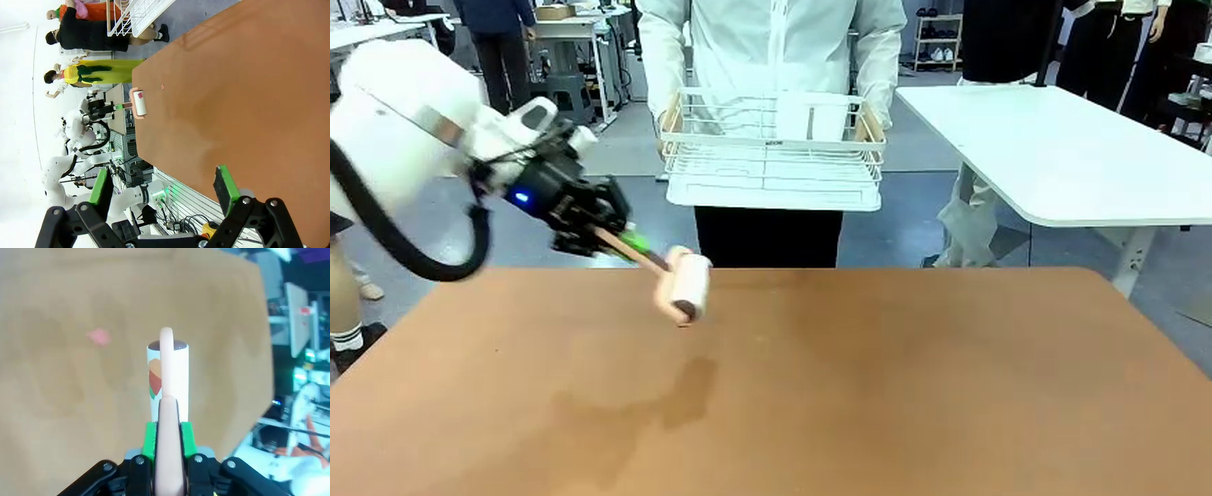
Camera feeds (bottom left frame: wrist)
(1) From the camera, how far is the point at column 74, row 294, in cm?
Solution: It's about 25.3 centimeters away.
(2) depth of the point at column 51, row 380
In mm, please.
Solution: Estimated at 243 millimeters.
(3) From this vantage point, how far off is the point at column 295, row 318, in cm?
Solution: It's roughly 146.7 centimeters from the lens.
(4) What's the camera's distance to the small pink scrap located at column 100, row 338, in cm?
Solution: It's about 28.8 centimeters away.
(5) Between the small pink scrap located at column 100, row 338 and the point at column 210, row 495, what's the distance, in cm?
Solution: 26.0 centimeters
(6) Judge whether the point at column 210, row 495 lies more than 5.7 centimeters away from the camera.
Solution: yes
